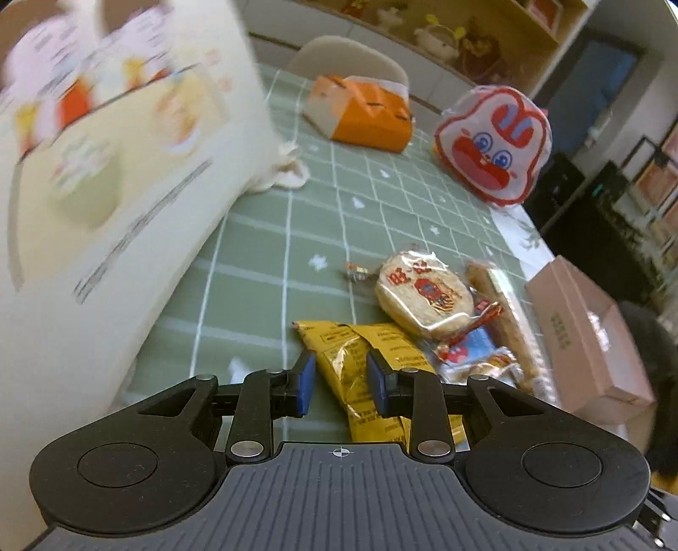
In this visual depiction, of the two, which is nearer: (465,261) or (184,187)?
(184,187)

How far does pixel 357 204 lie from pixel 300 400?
0.828 feet

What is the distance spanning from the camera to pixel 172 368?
0.462ft

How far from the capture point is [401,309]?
0.668 ft

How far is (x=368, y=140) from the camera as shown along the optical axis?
421mm

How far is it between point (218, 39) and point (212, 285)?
6.54 inches

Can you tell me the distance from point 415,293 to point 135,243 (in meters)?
0.175

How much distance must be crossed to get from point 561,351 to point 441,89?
3.982ft

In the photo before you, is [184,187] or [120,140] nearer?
[120,140]

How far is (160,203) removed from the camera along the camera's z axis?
0.135 metres

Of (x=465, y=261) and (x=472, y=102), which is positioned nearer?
(x=465, y=261)

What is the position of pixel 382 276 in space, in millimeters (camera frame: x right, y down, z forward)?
(30, -3, 221)

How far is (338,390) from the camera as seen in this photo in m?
0.154

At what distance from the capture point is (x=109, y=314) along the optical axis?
10.5cm

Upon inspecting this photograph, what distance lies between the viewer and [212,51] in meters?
0.152

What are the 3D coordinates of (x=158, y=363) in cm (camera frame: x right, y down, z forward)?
(-9.2, 4.2, 13.8)

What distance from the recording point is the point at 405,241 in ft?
1.019

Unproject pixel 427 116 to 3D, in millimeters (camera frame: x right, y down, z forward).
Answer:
(377, -702, 1199)

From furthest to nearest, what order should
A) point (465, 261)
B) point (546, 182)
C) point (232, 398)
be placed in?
1. point (546, 182)
2. point (465, 261)
3. point (232, 398)

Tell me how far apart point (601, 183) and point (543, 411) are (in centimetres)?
243.4

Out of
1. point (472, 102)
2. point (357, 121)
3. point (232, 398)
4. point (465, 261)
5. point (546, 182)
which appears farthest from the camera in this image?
point (546, 182)

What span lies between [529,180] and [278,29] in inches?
41.08

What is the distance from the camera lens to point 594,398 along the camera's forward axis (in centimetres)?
22.4
